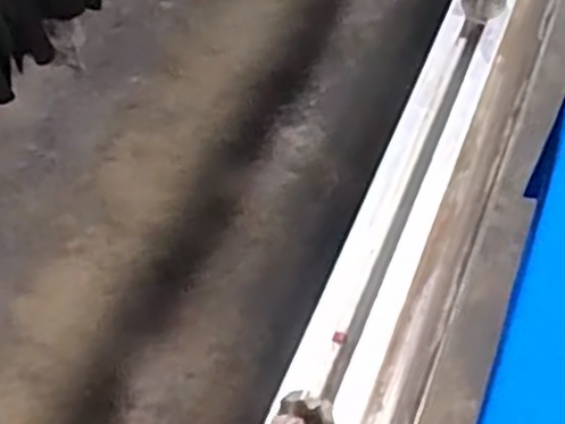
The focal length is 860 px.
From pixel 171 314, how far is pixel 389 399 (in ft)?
3.12

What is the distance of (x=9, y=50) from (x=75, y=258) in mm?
378

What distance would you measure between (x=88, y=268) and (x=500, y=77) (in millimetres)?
1021

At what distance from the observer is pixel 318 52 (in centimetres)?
171.1

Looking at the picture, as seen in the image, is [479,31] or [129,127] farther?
[129,127]

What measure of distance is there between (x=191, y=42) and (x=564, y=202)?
1320 mm

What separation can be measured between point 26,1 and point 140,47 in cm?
46.8

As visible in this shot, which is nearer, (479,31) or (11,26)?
(479,31)

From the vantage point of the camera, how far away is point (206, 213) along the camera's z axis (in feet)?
5.06

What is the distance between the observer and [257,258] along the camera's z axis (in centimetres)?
149.0

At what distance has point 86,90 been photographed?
176.2cm

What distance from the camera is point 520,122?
665 millimetres

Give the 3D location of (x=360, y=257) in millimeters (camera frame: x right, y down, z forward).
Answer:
(55, 31, 595)

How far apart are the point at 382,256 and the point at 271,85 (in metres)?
1.14

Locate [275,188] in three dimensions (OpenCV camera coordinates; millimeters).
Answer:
(-11, -45, 1553)

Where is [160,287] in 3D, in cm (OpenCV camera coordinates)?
(-20.4, 12.5, 149.5)

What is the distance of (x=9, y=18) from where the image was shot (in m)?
1.37

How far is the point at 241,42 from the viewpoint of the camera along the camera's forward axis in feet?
5.91

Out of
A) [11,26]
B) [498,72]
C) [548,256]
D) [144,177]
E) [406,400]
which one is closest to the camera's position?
[406,400]

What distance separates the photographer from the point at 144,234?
5.104 feet

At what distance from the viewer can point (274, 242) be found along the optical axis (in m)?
1.49

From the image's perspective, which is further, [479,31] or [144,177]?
[144,177]

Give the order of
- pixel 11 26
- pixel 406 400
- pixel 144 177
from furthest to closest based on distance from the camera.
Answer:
pixel 144 177, pixel 11 26, pixel 406 400
